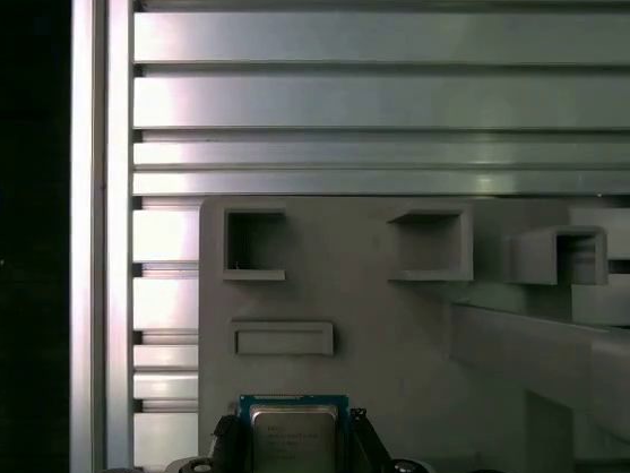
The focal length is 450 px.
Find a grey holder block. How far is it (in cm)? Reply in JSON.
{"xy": [434, 235], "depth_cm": 25.0}
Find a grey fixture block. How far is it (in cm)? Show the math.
Position in the image: (253, 337)
Opposite edges: (232, 338), (333, 338)
Apparent size = 333 - 232 = 101 px
Real size ~ 5.6 cm
Distance = focal length * real size / apparent size = 450 * 5.6 / 101 = 25.0 cm
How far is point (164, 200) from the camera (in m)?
0.268
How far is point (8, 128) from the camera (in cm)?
112.9
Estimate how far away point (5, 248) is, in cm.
112.1
